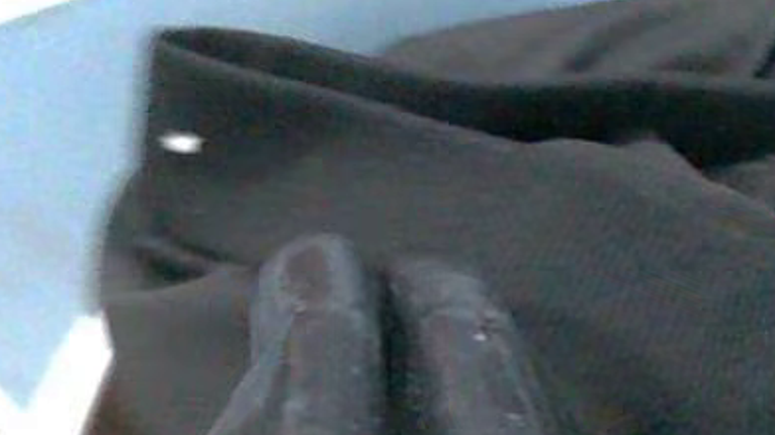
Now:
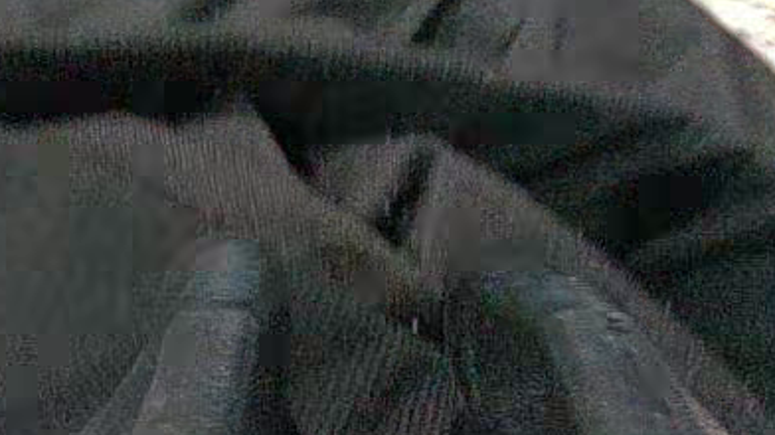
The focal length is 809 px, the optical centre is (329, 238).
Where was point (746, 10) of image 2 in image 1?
out of view
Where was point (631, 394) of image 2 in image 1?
on the gripper
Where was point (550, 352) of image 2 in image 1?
on the gripper
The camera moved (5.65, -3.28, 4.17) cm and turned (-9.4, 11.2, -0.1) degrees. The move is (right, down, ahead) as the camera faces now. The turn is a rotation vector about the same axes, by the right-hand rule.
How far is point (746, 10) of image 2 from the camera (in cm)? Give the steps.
In image 1: out of view, so can't triangulate
Estimated depth ≈ 116.1 cm
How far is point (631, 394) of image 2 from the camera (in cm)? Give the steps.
In image 1: it moves with the camera, so can't triangulate
Estimated depth ≈ 6.3 cm
